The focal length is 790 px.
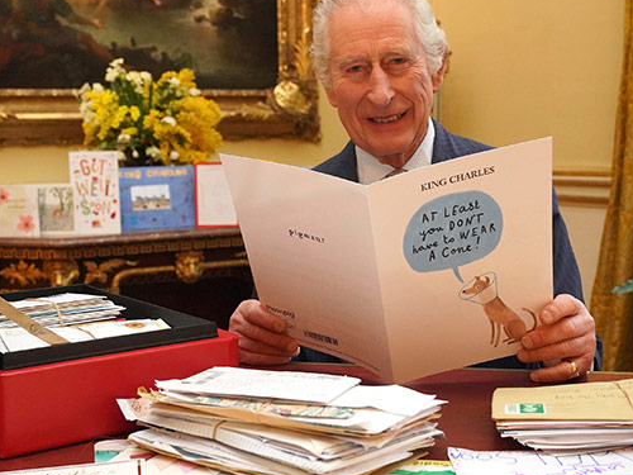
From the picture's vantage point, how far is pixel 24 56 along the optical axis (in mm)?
3451

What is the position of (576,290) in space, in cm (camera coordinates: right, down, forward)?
(53, 11, 164)

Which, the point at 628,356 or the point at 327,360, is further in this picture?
the point at 628,356

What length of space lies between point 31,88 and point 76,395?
2.81m

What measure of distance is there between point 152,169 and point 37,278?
1.94ft

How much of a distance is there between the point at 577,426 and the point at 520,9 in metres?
3.26

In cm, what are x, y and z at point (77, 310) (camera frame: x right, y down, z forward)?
(-38, 12, 125)

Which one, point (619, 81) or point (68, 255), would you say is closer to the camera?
point (68, 255)

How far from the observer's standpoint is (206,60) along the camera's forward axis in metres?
3.84

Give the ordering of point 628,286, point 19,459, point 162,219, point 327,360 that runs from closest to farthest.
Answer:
point 19,459, point 327,360, point 628,286, point 162,219

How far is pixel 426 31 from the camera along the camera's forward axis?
1721 mm

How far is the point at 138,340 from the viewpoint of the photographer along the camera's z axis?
1.07 m

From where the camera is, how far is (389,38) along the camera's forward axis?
168 centimetres

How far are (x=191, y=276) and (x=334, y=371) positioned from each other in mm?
1802

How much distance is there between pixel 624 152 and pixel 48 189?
87.7 inches

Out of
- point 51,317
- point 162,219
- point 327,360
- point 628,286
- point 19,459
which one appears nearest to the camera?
point 19,459

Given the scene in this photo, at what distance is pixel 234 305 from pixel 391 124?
1968mm

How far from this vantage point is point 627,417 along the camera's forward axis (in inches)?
37.9

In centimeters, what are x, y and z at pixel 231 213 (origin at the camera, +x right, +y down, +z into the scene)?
(-35, -10, 317)

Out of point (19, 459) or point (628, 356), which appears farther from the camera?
point (628, 356)

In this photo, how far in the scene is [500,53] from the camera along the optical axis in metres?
4.02

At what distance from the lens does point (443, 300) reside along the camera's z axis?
1177mm

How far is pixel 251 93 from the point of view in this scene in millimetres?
3958
